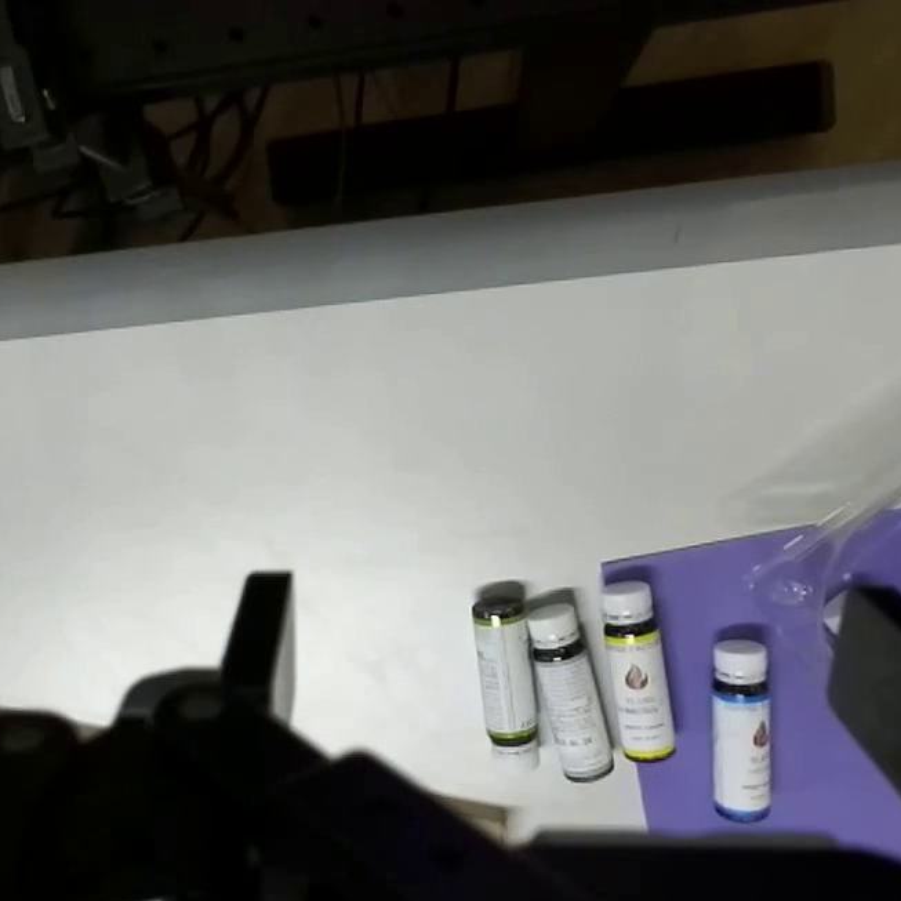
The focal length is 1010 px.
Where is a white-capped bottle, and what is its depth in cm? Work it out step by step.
Position in the image: (629, 622)
Edge pixels: (624, 581), (651, 760)
Size in pixels = √((651 - 624)² + (760 - 581)²) = 181 px
Real size ≈ 8.1 cm
Distance from the camera = focal length · real size / size in pixels = 1010 · 8.1 / 181 = 45.2 cm
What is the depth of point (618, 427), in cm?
45.0
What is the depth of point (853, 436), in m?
0.440
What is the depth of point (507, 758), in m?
0.461
